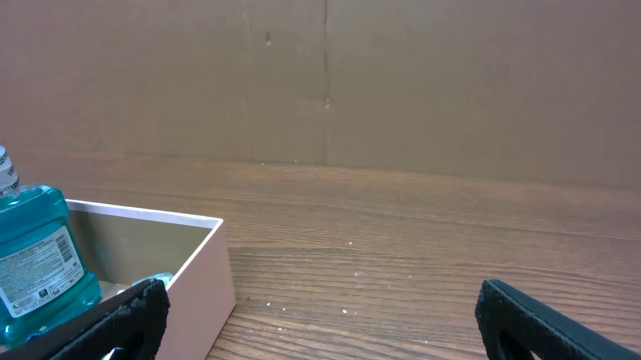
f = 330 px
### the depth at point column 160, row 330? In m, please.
0.092

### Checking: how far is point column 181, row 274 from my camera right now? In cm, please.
22.7

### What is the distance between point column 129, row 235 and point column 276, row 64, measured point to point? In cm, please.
37.5

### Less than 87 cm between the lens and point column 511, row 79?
Yes

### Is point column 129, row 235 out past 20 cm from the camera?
Yes

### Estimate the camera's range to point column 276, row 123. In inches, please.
24.4

